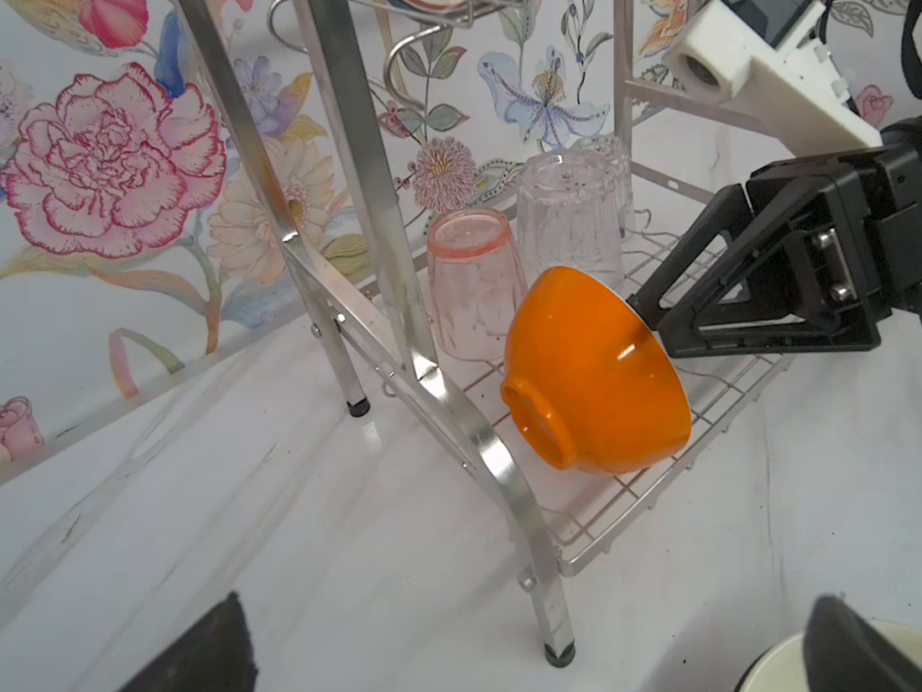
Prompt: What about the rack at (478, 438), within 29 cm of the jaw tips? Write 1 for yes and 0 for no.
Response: 1

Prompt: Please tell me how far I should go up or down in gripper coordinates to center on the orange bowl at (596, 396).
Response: down: 6.7 cm

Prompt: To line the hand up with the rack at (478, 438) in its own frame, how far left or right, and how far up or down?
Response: left: 1.8 cm / down: 5.6 cm

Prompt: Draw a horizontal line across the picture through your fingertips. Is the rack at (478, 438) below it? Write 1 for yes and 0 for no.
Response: 0

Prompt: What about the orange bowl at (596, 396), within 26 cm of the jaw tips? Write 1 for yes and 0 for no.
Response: 1

